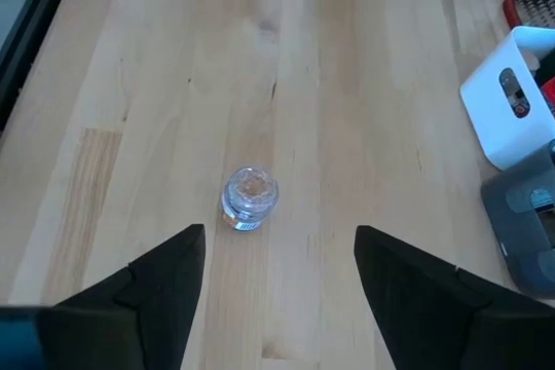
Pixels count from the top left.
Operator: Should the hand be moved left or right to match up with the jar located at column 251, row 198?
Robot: left
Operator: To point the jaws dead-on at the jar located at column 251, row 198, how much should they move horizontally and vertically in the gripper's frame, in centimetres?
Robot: 1.1 to the left and 3.9 down
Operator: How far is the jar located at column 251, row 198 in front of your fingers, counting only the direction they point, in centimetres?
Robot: 12.6
